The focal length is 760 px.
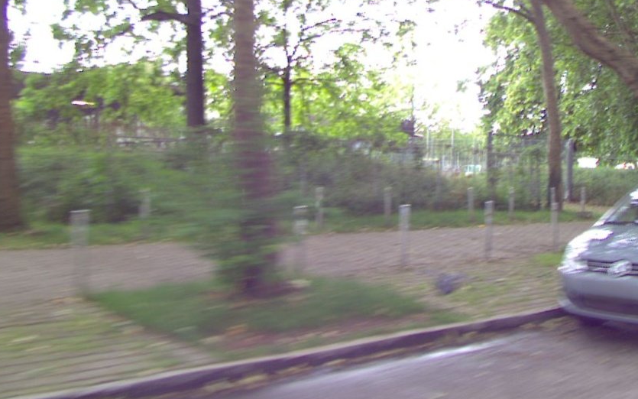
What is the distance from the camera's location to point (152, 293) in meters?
7.82

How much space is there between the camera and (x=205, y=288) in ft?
25.4

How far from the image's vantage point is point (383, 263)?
36.9ft

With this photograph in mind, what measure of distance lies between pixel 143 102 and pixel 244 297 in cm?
2258

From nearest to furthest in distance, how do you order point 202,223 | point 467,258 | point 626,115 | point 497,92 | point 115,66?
point 202,223
point 467,258
point 115,66
point 626,115
point 497,92

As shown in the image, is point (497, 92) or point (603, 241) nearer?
point (603, 241)

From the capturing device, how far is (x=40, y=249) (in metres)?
11.5

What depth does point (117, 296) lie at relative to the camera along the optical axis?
299 inches

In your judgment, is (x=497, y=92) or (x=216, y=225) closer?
(x=216, y=225)

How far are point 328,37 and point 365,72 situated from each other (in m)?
2.09

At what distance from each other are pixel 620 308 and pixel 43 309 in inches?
222

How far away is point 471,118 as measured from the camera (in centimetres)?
5948

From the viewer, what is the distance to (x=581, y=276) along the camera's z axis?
7.54 meters

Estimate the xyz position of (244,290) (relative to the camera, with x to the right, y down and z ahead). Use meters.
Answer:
(-0.76, 0.90, 7.81)

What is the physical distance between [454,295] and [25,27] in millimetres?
21094

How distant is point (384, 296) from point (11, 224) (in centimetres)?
759

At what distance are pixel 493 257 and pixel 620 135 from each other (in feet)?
86.9

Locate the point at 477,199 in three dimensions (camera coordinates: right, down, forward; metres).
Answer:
(4.69, 0.01, 22.48)

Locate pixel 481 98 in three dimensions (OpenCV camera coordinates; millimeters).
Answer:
(11492, -6819, 53235)

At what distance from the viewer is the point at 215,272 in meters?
7.72

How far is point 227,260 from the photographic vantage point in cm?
717

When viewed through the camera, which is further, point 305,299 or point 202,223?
point 305,299

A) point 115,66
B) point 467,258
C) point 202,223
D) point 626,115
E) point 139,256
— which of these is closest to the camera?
point 202,223
